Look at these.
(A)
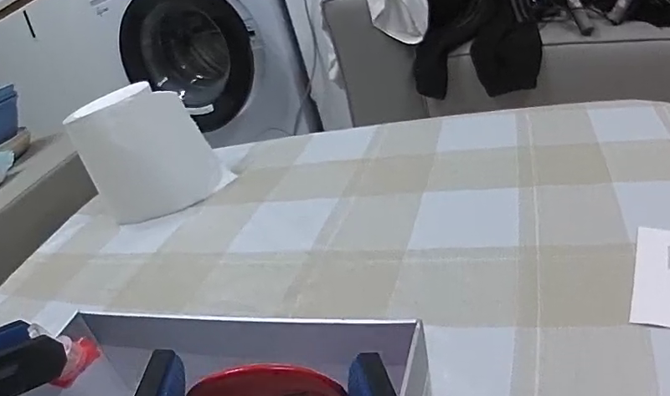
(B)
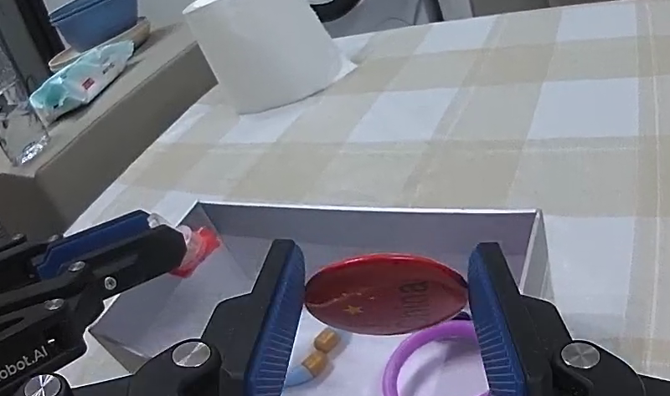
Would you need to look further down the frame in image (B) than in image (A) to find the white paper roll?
no

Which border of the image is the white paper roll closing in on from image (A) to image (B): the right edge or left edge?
right edge

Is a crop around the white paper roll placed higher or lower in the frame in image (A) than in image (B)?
lower

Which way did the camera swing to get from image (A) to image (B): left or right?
left

